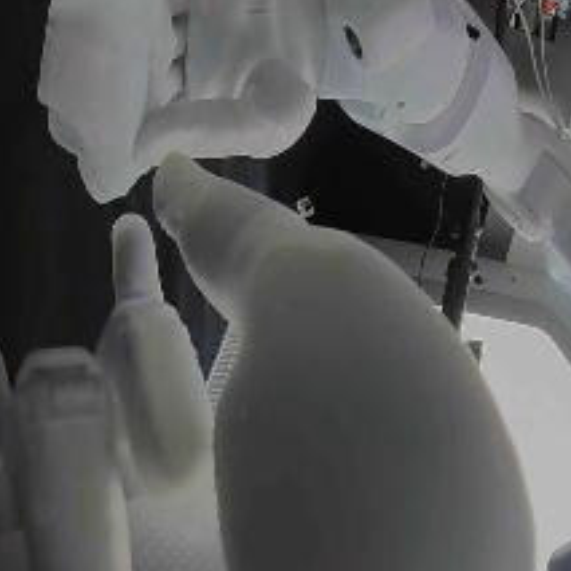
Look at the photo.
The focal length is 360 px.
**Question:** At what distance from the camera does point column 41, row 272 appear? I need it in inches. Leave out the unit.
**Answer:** 24.6

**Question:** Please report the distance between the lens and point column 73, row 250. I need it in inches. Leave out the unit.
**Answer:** 28.7

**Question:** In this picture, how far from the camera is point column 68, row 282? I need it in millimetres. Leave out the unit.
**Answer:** 721

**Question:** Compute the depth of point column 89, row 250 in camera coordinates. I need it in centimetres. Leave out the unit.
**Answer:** 79.2

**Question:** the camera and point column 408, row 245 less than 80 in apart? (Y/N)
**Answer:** N

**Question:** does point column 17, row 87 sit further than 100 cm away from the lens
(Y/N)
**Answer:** N

